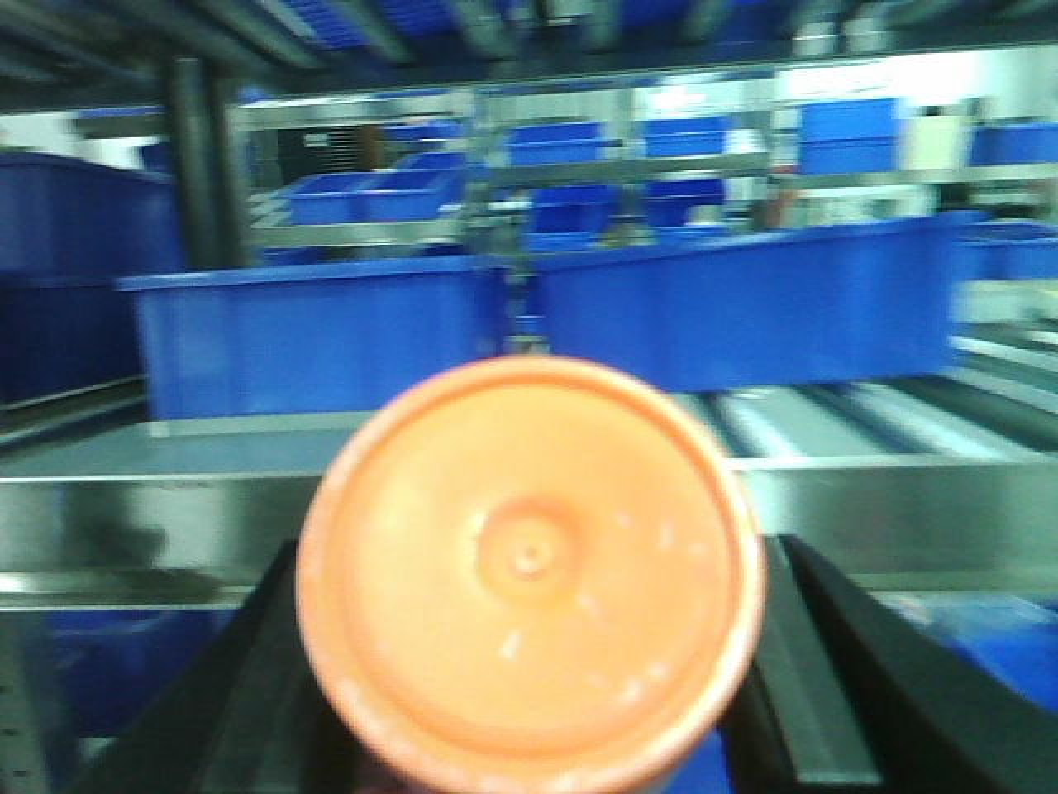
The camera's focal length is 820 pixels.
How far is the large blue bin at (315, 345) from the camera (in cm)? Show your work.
Real size ≈ 14.8 cm
Endpoints: (310, 264), (320, 411)
Size in the image = √((320 − 310)² + (411 − 264)²) = 147 px
Distance from the camera = focal length × real size ÷ size in the image = 820 × 14.8 ÷ 147 = 82.6 cm
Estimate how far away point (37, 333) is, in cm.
106.1
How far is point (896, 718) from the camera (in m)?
0.08
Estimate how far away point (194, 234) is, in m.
1.20
